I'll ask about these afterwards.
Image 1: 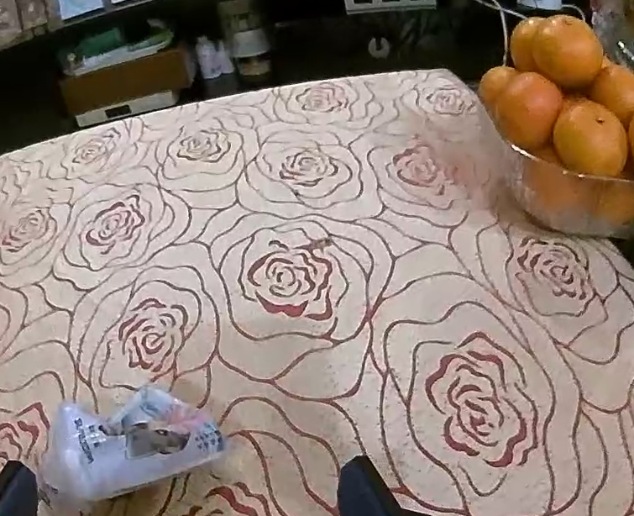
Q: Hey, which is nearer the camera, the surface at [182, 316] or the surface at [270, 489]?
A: the surface at [270, 489]
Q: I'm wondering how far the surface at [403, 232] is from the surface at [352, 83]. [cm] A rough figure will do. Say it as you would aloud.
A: thirty centimetres
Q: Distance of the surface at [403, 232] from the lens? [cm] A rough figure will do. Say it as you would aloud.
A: thirty-six centimetres
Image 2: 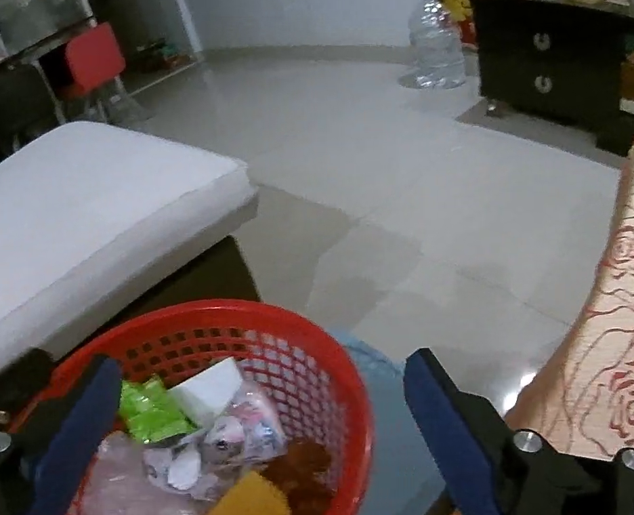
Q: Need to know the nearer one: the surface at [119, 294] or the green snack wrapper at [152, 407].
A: the green snack wrapper at [152, 407]
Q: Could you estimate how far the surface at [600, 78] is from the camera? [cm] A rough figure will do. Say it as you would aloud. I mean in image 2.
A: ninety-six centimetres
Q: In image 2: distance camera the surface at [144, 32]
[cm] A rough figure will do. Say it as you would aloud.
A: three hundred sixty-six centimetres
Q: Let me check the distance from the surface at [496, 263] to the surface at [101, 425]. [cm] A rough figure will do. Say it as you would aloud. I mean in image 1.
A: twenty-six centimetres
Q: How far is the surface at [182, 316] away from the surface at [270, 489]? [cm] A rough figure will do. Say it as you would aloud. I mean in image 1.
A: thirteen centimetres
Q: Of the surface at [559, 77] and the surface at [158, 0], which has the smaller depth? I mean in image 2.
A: the surface at [559, 77]
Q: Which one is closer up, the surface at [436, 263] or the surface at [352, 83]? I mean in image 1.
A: the surface at [436, 263]
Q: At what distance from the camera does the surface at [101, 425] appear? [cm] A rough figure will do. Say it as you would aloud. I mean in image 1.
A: twenty centimetres
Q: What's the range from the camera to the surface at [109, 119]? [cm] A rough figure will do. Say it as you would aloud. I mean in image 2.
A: two hundred forty-three centimetres
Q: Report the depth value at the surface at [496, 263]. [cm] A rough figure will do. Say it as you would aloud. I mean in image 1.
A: thirty-three centimetres
